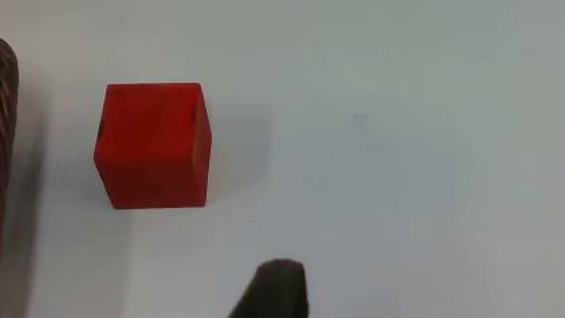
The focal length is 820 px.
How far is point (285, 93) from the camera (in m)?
0.495
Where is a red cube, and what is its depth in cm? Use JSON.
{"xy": [152, 147], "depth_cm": 40.6}
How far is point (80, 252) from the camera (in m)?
0.429
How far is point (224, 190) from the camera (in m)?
0.451
